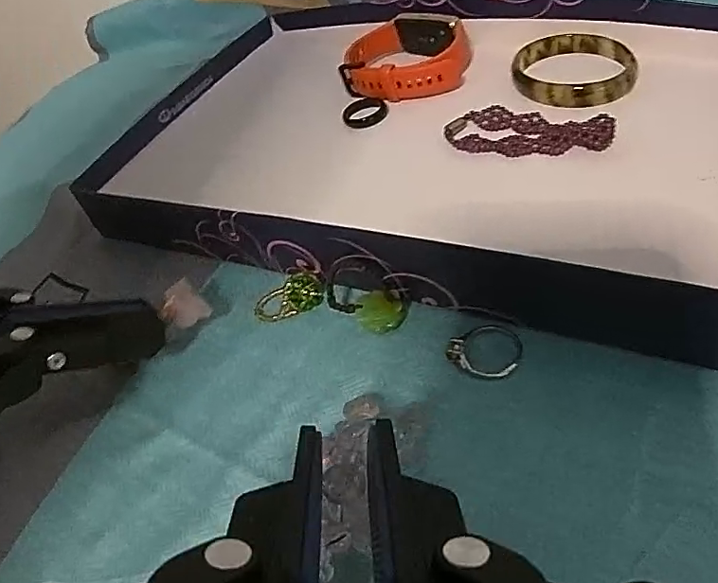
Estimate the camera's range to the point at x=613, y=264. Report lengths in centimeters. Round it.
17 centimeters.
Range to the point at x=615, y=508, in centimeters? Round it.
12 centimeters.
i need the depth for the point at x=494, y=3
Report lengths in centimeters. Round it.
28 centimeters.
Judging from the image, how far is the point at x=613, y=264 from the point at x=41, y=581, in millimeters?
212 millimeters.
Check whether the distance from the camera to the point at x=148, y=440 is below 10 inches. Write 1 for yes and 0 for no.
1
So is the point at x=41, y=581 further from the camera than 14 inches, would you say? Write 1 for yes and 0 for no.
0
